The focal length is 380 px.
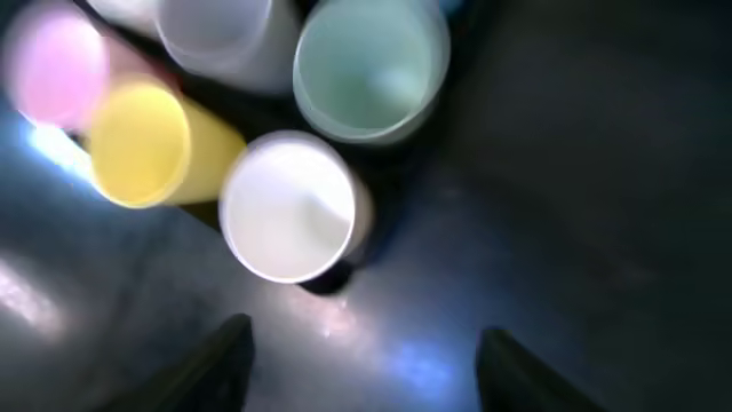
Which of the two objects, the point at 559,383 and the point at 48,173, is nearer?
the point at 559,383

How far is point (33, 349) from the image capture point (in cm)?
34.8

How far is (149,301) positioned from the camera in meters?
0.323

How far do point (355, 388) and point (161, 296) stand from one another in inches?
7.17

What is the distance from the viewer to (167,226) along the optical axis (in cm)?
32.0

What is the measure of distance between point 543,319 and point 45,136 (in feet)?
1.494

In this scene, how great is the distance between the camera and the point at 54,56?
0.785 feet

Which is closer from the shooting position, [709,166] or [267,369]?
[709,166]

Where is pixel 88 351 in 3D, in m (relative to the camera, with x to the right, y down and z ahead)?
(-0.249, 0.129, 0.336)

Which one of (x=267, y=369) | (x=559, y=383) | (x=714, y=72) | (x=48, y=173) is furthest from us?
(x=48, y=173)

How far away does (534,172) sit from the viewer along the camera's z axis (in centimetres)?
24.9

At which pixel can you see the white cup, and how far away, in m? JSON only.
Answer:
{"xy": [287, 208], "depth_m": 0.224}

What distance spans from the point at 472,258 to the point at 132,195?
22.1 cm

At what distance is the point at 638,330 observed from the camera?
0.235 metres

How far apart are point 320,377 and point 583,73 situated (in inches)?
11.04

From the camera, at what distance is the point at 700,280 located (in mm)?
228

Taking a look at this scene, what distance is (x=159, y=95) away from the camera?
220mm

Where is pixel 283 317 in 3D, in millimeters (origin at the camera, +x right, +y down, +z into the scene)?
(-63, 84, 291)
